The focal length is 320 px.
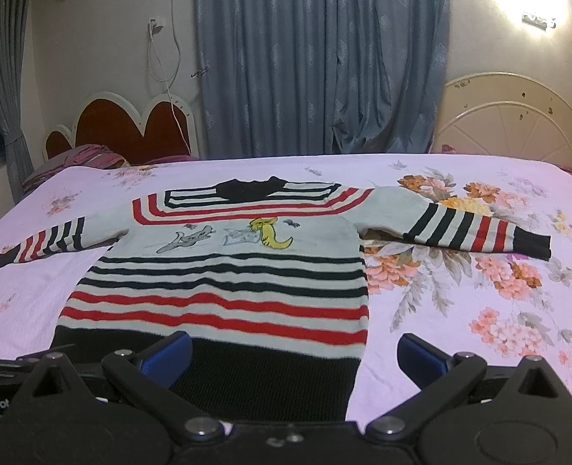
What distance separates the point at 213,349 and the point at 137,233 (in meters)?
0.355

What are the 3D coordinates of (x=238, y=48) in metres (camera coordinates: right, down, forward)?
(-0.301, -1.137, 1.701)

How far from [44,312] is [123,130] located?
2035mm

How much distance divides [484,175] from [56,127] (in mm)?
2916

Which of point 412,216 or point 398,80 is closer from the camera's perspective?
point 412,216

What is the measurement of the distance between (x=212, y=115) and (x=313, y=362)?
1911 millimetres

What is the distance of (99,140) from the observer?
2.064 metres

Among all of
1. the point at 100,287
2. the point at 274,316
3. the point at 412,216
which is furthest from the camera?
the point at 412,216

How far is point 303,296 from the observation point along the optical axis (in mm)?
391

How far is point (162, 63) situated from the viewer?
1.847 meters

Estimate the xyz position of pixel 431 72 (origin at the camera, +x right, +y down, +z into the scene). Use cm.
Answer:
(83.1, -95.7, 154.2)

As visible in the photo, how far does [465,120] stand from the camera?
1.743m

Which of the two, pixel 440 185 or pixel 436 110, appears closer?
pixel 440 185

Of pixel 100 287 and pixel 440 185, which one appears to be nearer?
pixel 100 287

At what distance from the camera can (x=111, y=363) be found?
0.246 ft

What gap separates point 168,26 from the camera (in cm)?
171.8

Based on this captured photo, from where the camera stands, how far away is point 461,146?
5.995 feet

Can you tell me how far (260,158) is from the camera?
939 millimetres

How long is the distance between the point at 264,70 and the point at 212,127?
49.8cm

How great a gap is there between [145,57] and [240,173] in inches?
67.25

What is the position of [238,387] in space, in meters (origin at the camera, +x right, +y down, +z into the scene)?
(-0.047, 0.149, 0.278)

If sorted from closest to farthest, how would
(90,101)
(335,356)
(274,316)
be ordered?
1. (335,356)
2. (274,316)
3. (90,101)

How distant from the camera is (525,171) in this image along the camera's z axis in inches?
29.41
